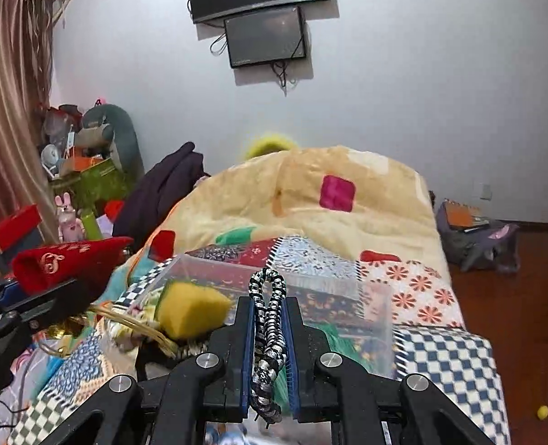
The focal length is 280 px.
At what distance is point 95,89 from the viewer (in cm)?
152.4

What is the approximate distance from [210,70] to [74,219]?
1.038 m

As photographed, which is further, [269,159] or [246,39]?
[246,39]

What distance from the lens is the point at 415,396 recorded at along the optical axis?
5.8cm

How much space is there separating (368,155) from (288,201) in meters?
0.271

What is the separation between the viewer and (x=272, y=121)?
145.2 centimetres

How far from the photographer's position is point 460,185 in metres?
1.347

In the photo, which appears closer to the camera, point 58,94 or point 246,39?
point 246,39

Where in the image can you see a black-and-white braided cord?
(266,337)

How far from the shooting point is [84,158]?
1.378m

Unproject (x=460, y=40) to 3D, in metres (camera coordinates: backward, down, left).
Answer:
(-0.961, -0.937, -0.947)

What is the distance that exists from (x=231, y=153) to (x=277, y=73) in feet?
1.759

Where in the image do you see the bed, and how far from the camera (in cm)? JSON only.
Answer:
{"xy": [421, 292], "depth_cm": 41.9}

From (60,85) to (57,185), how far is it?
3.081 feet

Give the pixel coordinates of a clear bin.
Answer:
(362,300)

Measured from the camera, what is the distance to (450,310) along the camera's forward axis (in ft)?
1.212

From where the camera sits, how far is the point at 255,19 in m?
1.115

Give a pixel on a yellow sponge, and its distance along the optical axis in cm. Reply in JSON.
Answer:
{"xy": [190, 305], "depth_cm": 19.0}

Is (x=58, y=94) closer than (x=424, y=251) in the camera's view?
No

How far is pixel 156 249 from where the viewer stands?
68.2 cm

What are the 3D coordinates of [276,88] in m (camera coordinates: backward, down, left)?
(-1.353, -0.700, -0.017)
